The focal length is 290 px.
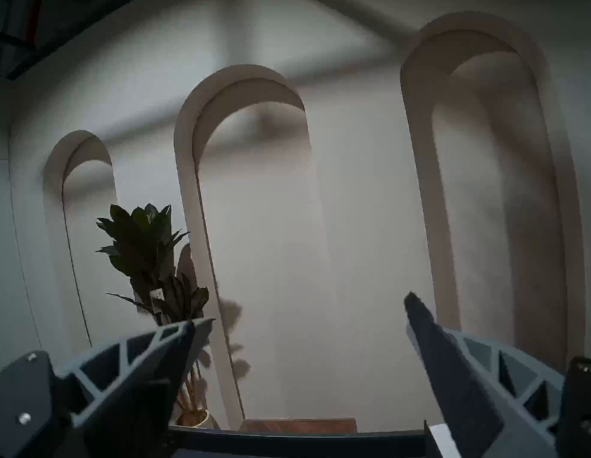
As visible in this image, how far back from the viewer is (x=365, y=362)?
1.471 meters

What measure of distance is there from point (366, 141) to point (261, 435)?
4.286ft

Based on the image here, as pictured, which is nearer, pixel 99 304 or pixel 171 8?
pixel 171 8

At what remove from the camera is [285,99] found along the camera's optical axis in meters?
1.717

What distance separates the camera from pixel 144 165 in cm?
174.6

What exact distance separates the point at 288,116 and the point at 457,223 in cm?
113.8

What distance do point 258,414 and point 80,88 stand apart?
2.596 m

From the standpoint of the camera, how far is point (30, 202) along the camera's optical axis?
6.638ft

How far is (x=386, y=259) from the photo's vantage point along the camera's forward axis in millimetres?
1422

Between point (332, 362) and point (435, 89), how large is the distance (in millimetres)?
1685

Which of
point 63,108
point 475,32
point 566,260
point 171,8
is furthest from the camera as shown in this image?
point 63,108

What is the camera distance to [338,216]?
1.476 metres

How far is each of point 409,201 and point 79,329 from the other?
2574mm

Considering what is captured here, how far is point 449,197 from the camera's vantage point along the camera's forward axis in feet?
4.973

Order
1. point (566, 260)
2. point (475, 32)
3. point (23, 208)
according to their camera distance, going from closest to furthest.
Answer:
point (566, 260), point (475, 32), point (23, 208)

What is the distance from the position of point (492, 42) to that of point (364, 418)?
2.232 meters

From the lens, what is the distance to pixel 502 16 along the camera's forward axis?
1.225m

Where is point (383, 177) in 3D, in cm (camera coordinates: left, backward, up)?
(-42.8, -141.4, 25.7)

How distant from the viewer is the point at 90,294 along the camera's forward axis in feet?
7.038

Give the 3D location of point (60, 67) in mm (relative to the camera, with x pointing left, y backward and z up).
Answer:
(1813, -1934, 1253)

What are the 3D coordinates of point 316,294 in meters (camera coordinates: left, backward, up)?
(-0.124, -1.709, -0.387)

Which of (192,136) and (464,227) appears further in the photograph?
(192,136)

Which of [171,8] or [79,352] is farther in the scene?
[79,352]
